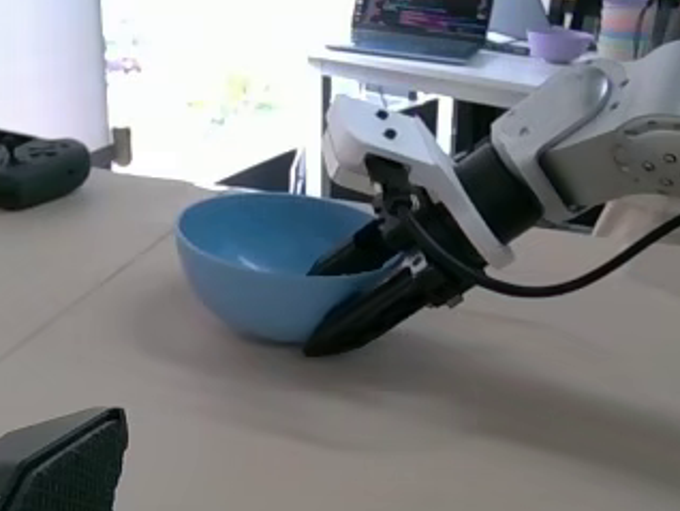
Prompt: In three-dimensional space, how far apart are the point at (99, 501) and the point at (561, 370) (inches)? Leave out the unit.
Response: 15.4

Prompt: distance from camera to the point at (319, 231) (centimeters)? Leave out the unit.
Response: 53.4

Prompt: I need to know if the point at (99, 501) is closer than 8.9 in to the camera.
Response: Yes

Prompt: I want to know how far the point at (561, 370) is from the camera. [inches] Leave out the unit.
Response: 17.8

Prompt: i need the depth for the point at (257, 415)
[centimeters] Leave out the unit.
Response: 40.3

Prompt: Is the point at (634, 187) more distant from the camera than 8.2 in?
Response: Yes

